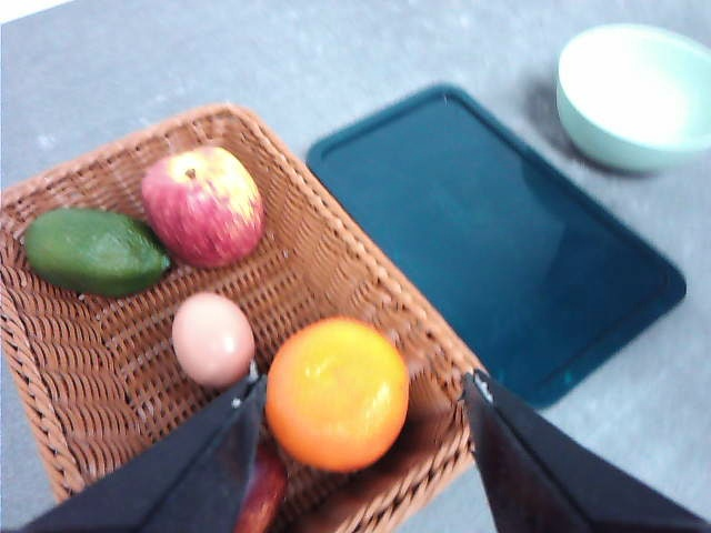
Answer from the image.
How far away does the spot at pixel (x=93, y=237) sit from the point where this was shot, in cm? It's roughly 30.5 cm from the lens.
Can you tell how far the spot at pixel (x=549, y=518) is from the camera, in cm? Close to 8.1 cm.
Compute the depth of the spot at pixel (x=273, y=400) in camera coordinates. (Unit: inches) That's 10.1 in.
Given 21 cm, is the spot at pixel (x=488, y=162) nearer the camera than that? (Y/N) N.
